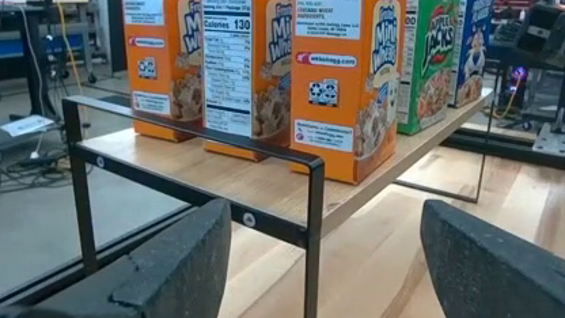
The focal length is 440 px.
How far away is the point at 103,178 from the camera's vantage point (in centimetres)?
271.1

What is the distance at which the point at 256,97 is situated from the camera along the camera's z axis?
26.4cm

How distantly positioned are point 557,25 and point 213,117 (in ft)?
1.65

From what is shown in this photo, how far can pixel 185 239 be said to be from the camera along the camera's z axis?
82mm

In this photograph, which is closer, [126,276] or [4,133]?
[126,276]

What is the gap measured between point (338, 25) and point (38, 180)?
2875mm

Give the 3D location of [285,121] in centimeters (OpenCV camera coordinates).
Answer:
(0.2, -2.5, 28.7)

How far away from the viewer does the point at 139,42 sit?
0.30 metres

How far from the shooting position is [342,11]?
0.710 ft

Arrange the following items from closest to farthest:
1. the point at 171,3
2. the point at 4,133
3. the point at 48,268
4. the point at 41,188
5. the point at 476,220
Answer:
the point at 476,220, the point at 171,3, the point at 48,268, the point at 41,188, the point at 4,133

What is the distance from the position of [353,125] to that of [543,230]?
1.252 feet

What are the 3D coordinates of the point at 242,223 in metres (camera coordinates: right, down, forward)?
(-0.020, 0.033, 0.226)

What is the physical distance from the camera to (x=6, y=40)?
10.503ft

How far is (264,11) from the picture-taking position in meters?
0.25

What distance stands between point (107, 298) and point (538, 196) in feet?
2.09

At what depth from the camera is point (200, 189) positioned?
9.62 inches

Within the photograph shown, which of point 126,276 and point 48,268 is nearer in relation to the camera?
point 126,276

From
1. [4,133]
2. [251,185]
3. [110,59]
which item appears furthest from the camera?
[110,59]

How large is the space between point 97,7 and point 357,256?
5286 millimetres

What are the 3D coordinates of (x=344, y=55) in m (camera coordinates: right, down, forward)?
(0.032, -0.053, 0.223)

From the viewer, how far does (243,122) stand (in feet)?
0.89

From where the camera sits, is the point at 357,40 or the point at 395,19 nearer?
the point at 357,40

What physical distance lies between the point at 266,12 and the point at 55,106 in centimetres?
401.8
